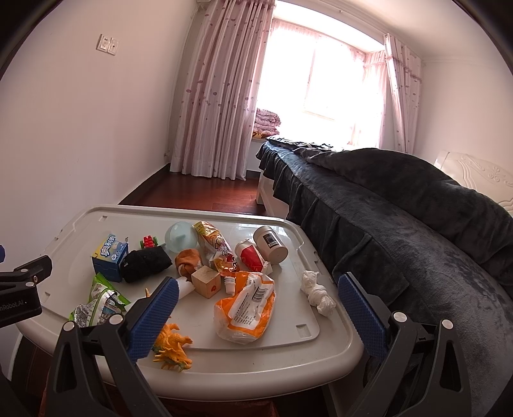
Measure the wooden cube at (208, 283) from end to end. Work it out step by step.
Physical span ~ 4.8 cm
Edges: (197, 269), (216, 293)
Span in pixels = sqrt((216 - 197)**2 + (293 - 269)**2) = 31 px
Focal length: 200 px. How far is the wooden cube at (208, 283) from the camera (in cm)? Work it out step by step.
Depth = focal length * physical span / span in pixels = 200 * 4.8 / 31 = 31.0 cm
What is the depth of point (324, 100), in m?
2.22
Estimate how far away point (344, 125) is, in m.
2.45
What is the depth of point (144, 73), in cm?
85.8
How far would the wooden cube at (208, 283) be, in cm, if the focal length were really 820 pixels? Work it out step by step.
Depth = focal length * physical span / span in pixels = 820 * 4.8 / 31 = 127.0 cm
